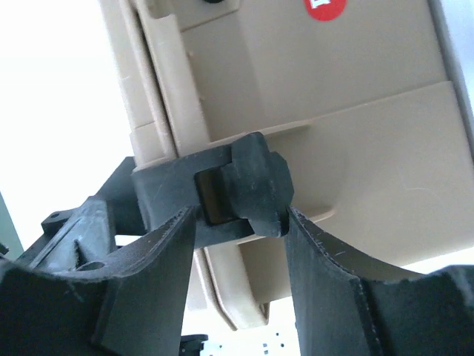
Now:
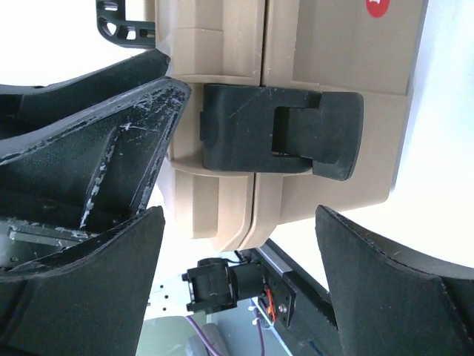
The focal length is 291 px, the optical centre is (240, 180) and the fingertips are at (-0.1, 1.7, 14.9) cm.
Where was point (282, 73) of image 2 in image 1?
[194, 140]
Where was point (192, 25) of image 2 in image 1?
[134, 127]
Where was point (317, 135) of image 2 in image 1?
[241, 190]
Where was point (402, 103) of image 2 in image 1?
[440, 92]
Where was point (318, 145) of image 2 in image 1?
[245, 201]
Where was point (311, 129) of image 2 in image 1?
[235, 186]
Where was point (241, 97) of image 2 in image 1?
[157, 177]
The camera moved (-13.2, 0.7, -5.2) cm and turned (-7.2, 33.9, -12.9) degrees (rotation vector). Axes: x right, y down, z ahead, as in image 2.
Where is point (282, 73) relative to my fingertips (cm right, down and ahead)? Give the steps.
Match in image 1: (194, 140)
Lens distortion: small
Corrected for the turn = (194, 140) rotated by (7.2, -33.9, 12.9) degrees = (-13, 43)
Parallax in x = -13 - 282 = -295 px
Pixels from centre = -13 - 240 = -253 px
Depth = (focal length · move right - pixels from centre · move ahead) / parallax = (291 · (-13.2) - (-253) · (-5.2)) / (-295) = (-3841.2 - 1315.6) / (-295) = -5156.8 / (-295) = 17.5 cm
Right of the camera = (x - centre x) · depth / focal length = (282 - 240) · 17.5 / 291 = 2.5 cm
Down from the camera = (y - centre y) · depth / focal length = (73 - 180) · 17.5 / 291 = -6.4 cm
From the fingertips = (right, down, depth) - fingertips = (2.5, -6.4, 17.5) - (-0.1, 1.7, 14.9) = (2.6, -8.1, 2.6) cm
Between the fingers? no
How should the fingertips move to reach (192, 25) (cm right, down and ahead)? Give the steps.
Match in image 1: (134, 127)
Lens distortion: small
Corrected for the turn = (134, 127) rotated by (7.2, -33.9, 12.9) degrees = (-137, -22)
Parallax in x = -137 - 192 = -329 px
Pixels from centre = -137 - 240 = -377 px
Depth = (focal length · move right - pixels from centre · move ahead) / parallax = (291 · (-13.2) - (-377) · (-5.2)) / (-329) = (-3841.2 - 1960.4) / (-329) = -5801.6 / (-329) = 17.6 cm
Right of the camera = (x - centre x) · depth / focal length = (192 - 240) · 17.6 / 291 = -2.9 cm
Down from the camera = (y - centre y) · depth / focal length = (25 - 180) · 17.6 / 291 = -9.4 cm
From the fingertips = (right, down, depth) - fingertips = (-2.9, -9.4, 17.6) - (-0.1, 1.7, 14.9) = (-2.8, -11.1, 2.7) cm
Between the fingers? no
